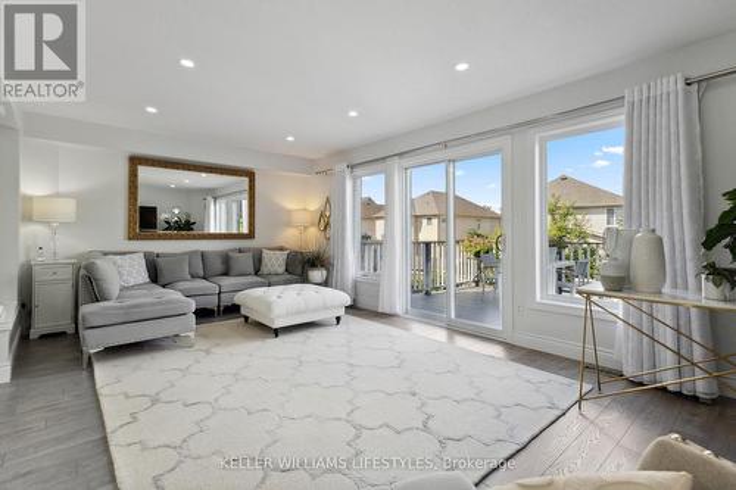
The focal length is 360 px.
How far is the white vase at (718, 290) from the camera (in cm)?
192.0
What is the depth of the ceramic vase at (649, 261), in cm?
213.1
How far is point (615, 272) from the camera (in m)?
2.20
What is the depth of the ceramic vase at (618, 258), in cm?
227.5
